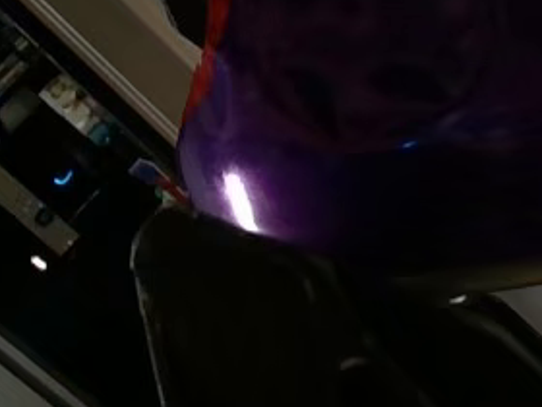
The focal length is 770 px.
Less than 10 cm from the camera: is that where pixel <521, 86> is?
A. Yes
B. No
A
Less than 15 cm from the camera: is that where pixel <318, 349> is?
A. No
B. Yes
B
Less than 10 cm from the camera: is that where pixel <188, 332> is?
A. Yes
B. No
A
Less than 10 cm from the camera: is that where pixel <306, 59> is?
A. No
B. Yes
B
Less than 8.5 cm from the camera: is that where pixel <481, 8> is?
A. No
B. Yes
B
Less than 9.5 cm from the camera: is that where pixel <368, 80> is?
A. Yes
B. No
A
